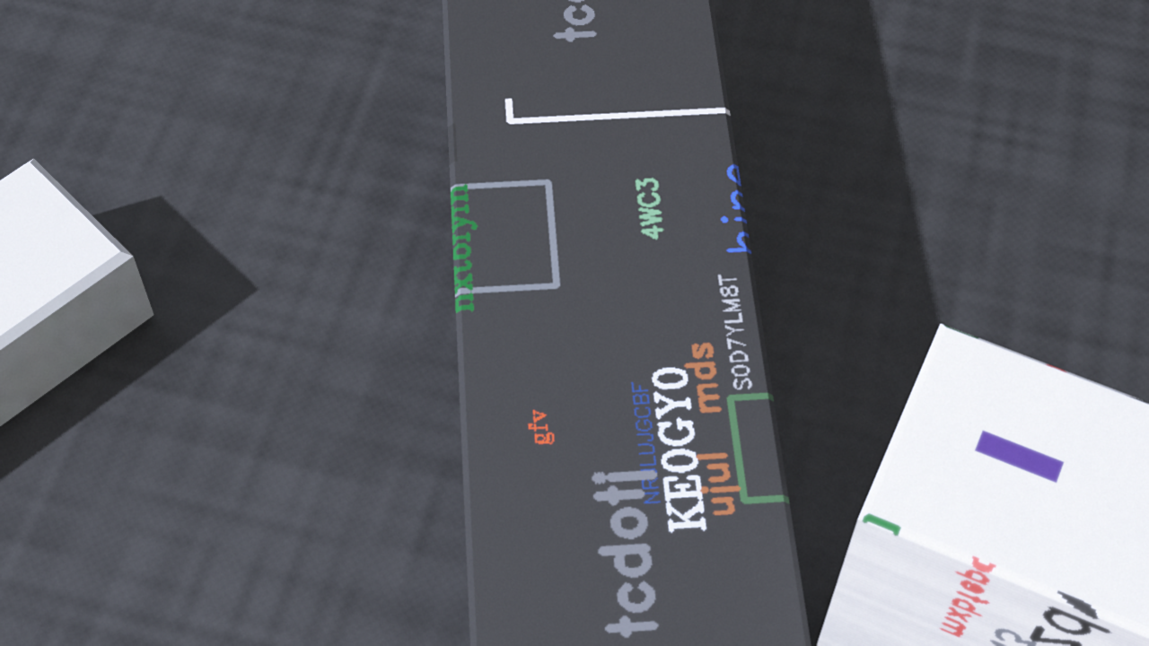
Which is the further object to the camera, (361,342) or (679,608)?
(361,342)

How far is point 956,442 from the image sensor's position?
0.195 meters

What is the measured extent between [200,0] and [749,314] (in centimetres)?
13.4

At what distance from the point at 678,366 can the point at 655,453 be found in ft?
0.045

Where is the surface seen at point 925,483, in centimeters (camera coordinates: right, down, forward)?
(3.8, 1.7, 19.3)

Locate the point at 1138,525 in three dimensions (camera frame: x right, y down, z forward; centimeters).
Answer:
(6.0, 2.2, 19.0)

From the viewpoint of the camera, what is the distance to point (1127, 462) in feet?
0.637

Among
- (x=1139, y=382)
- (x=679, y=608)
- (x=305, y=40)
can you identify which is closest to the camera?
(x=679, y=608)

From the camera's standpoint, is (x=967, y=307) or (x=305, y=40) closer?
(x=967, y=307)

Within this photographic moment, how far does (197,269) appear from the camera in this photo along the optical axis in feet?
0.957

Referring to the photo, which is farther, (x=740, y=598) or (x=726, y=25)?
(x=726, y=25)

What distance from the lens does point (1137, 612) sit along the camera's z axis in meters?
0.185

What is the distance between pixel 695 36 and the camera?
0.272m

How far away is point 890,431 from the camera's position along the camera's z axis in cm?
27.7

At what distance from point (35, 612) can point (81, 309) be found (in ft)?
0.150

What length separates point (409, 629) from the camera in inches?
10.17

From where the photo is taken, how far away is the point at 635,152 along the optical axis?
26.0 cm

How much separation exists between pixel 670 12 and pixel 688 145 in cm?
2.6

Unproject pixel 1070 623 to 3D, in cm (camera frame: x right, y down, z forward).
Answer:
(5.3, 3.2, 18.9)

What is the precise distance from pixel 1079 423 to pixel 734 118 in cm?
12.5

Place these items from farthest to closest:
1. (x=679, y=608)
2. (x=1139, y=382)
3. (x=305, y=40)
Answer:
(x=305, y=40) > (x=1139, y=382) > (x=679, y=608)

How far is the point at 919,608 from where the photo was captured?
201 mm

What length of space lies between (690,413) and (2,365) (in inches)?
4.12
